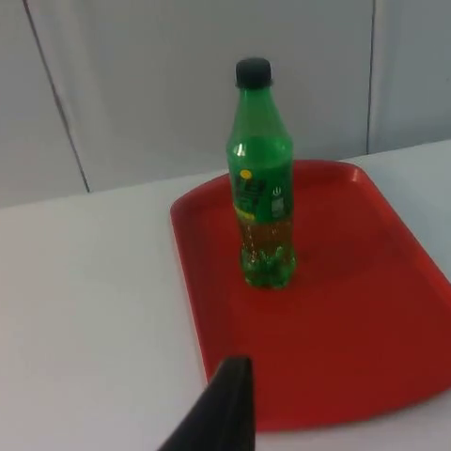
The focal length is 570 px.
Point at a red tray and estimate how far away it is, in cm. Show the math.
Pixel: (369, 333)
Opposite edges: (195, 319), (435, 265)
Apparent size = √((435 - 195)² + (319 - 265)²) = 246 px
Actual size ≈ 25.4 cm
Depth = focal length × actual size / apparent size = 570 × 25.4 / 246 = 58.9 cm
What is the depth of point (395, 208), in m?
0.706
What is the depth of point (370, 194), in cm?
71.7
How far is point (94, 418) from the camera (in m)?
0.496
